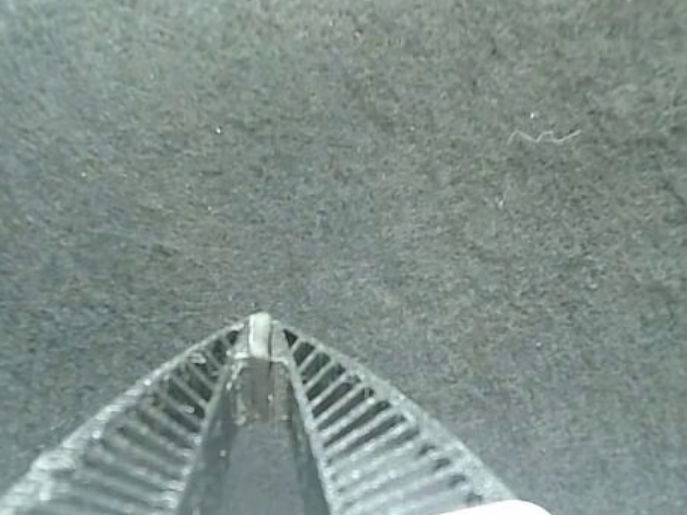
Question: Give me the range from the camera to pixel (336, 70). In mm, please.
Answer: Its depth is about 141 millimeters.

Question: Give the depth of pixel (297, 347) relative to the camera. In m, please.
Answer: Roughly 0.114 meters from the viewpoint.

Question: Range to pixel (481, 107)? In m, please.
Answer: Roughly 0.144 meters from the viewpoint.

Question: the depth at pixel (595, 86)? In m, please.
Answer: Depth: 0.147 meters.

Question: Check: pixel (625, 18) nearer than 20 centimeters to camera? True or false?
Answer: True

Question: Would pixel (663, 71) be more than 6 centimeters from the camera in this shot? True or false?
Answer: True

